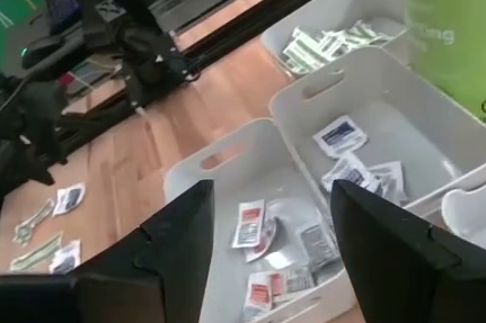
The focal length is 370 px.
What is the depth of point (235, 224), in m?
0.412
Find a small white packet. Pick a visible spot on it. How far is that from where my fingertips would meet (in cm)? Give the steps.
Where the fingertips would meet: at (279, 193), depth ≈ 10.9 cm
Small white packet: at (341, 137), depth ≈ 42.8 cm
Ahead = object depth - fingertip depth = 42.8 - 10.9 = 31.9 cm
Right of the fingertips ≈ 10.3 cm
Down from the fingertips ≈ -1.0 cm
Straight-line distance = √(ahead² + right² + down²) = √(31.9² + 10.3² + (-1.0)²) = 33.5 cm
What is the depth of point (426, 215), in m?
0.276
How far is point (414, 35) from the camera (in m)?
0.312
